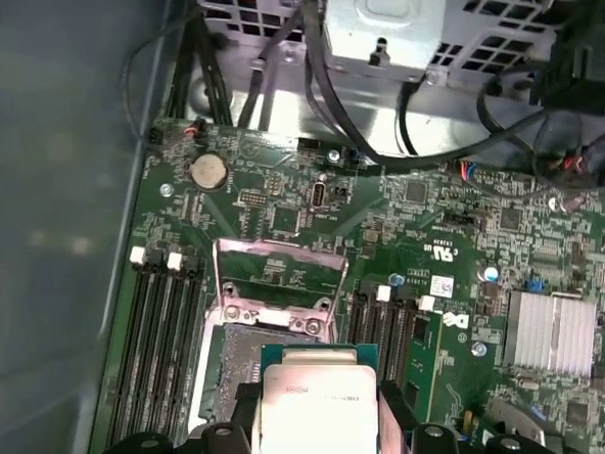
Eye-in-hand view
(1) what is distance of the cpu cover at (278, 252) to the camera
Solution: 237 mm
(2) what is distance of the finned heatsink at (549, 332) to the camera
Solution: 226 mm
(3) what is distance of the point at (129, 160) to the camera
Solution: 226 mm
